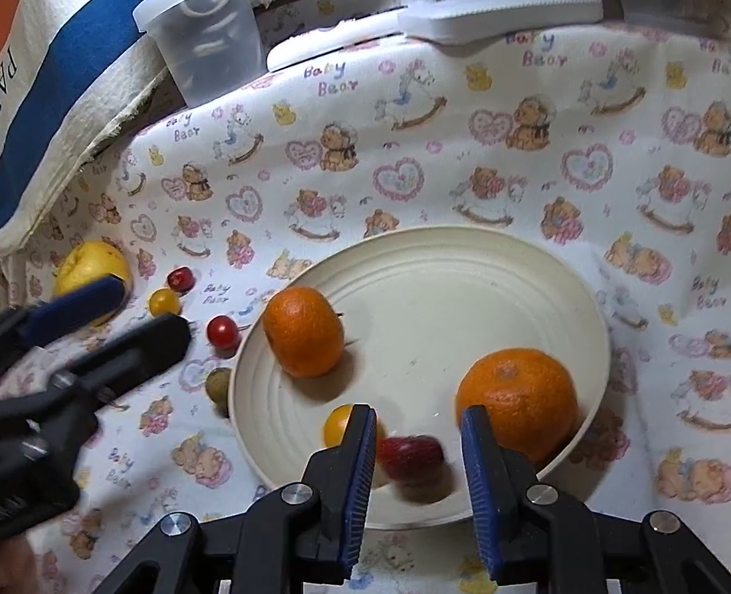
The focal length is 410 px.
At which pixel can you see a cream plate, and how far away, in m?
(432, 288), 0.253 m

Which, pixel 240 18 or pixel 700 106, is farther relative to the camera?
pixel 240 18

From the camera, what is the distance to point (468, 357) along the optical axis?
20.6cm

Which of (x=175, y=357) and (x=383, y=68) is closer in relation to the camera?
(x=175, y=357)

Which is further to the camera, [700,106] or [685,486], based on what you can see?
[700,106]

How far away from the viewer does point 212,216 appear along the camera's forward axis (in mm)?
341

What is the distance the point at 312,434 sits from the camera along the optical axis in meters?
0.198

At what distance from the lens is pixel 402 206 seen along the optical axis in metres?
0.293

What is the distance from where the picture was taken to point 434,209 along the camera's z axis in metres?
0.288

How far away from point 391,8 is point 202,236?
0.259m

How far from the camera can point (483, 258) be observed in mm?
248

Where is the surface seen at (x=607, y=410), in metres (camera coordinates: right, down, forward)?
(0.110, 0.053, 0.159)

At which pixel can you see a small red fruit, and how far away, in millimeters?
(413, 457), 150 millimeters

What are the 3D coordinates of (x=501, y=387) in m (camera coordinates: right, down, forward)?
(0.049, 0.033, 0.141)

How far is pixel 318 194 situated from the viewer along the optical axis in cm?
30.3

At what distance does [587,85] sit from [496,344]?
0.171m

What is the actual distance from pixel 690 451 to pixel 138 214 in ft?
1.532

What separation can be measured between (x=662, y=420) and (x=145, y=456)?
0.301m

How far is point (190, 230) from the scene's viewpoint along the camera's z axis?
0.356 metres
